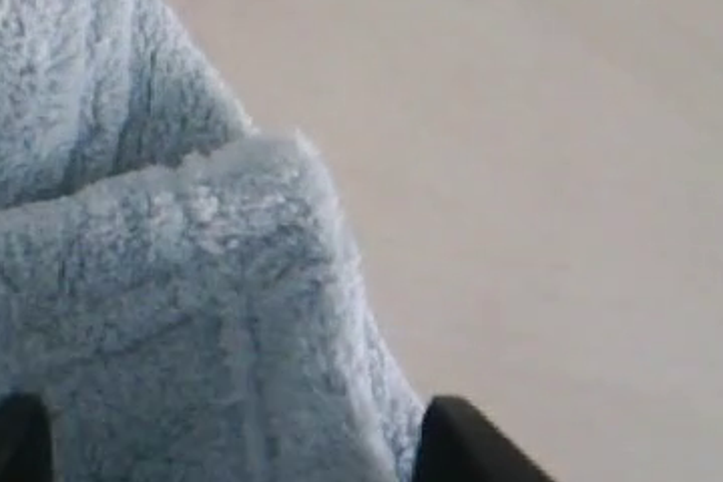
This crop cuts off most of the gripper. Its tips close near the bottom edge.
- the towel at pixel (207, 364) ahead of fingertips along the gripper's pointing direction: 17 millimeters
